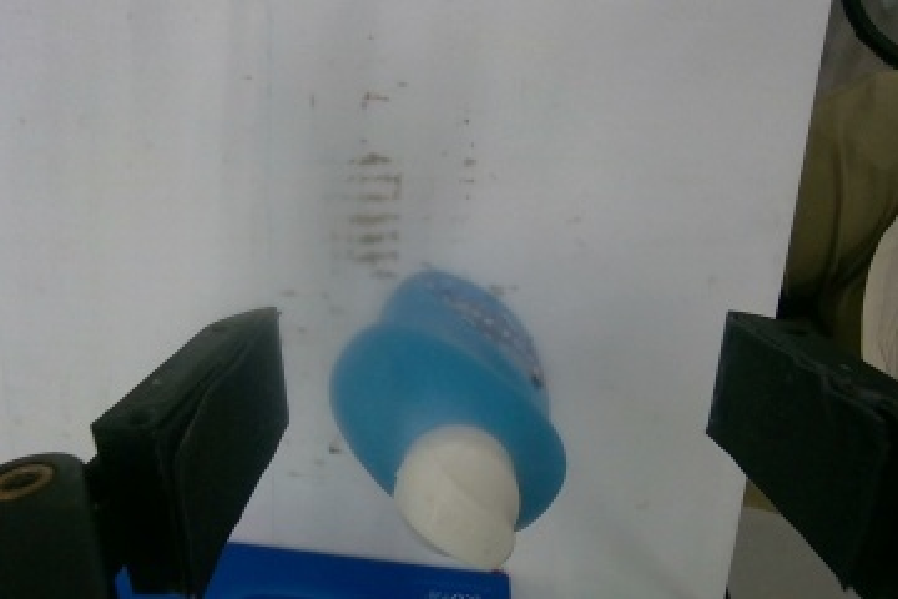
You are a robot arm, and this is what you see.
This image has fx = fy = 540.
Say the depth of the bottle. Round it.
16 centimeters
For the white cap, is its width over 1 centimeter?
yes
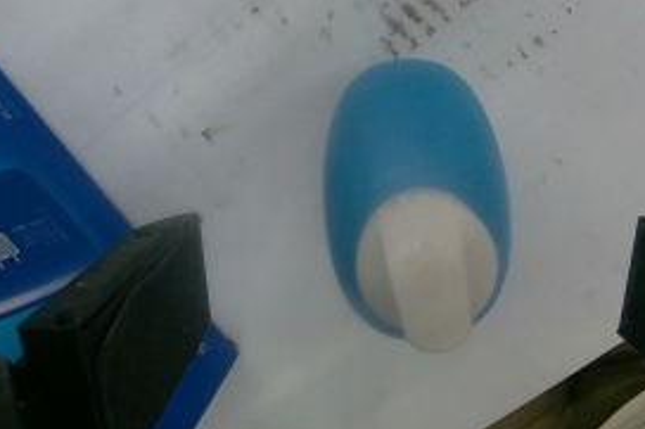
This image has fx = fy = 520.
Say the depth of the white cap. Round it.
11 centimeters
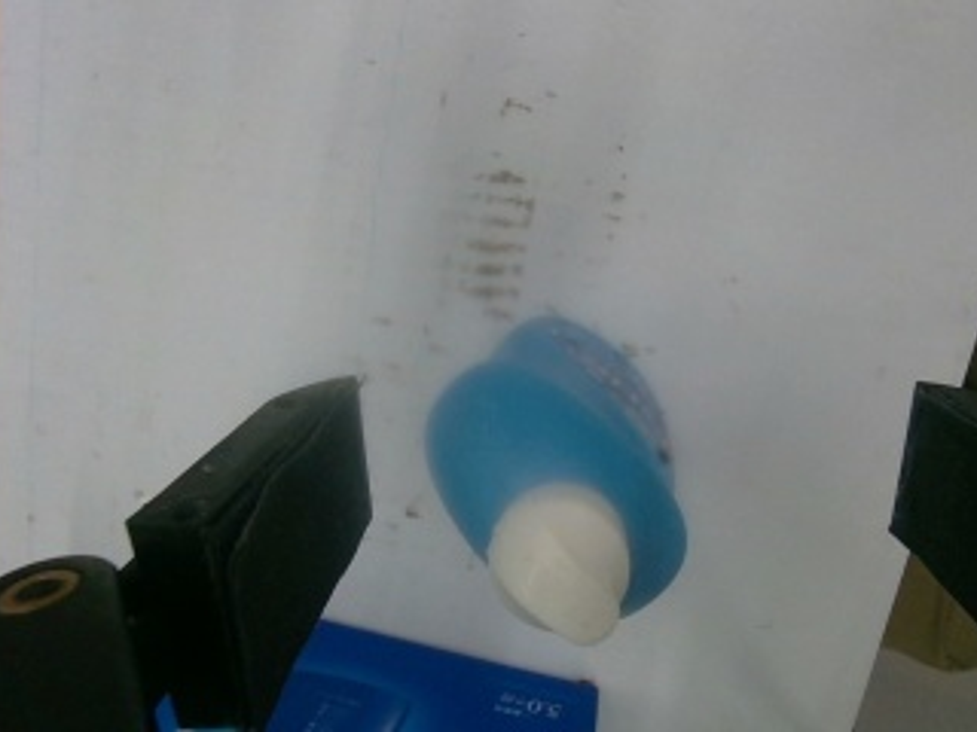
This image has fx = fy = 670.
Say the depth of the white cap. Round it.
15 centimeters
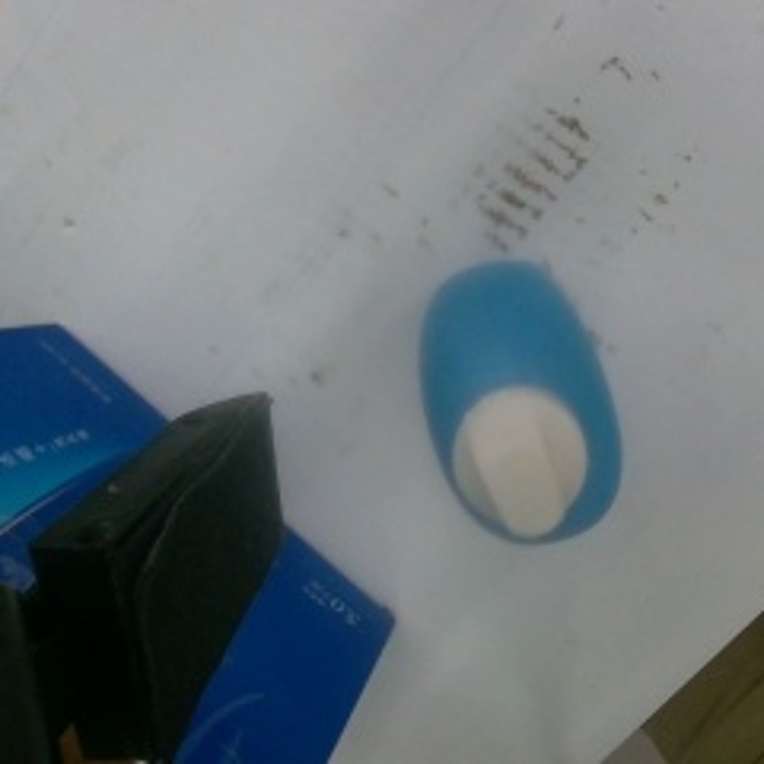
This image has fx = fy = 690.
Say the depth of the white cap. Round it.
16 centimeters
